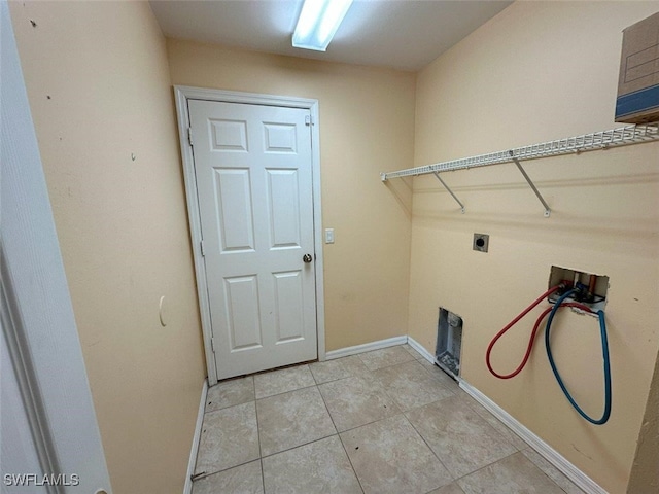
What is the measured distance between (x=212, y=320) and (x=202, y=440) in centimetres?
75

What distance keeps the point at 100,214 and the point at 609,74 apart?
194 centimetres

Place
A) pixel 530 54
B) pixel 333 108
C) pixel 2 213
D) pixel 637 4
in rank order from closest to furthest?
pixel 2 213, pixel 637 4, pixel 530 54, pixel 333 108

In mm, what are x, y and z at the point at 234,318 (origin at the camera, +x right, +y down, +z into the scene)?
(-748, 562, 2094)

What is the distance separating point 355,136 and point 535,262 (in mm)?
1514

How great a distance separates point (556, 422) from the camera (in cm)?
142

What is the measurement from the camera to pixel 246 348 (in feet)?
7.09

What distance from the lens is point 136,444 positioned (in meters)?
0.82

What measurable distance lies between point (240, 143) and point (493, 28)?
171 centimetres

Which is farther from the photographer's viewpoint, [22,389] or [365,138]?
[365,138]

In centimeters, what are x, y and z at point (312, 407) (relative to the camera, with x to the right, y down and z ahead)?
(-12, 112, 186)

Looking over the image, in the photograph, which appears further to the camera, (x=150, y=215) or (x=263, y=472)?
(x=263, y=472)

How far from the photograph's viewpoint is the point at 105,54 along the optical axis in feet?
2.73

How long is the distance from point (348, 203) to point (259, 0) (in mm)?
1346

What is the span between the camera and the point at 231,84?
71.6 inches

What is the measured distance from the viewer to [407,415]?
5.82ft

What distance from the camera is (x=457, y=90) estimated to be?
1853 mm

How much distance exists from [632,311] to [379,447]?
140cm

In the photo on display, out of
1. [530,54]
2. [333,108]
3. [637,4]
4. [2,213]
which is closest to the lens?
[2,213]

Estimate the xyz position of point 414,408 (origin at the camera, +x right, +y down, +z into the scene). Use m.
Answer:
(0.58, 1.11, 1.83)

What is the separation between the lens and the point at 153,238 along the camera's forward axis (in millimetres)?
1159

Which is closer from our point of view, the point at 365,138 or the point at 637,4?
the point at 637,4

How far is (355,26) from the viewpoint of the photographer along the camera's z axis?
162 cm
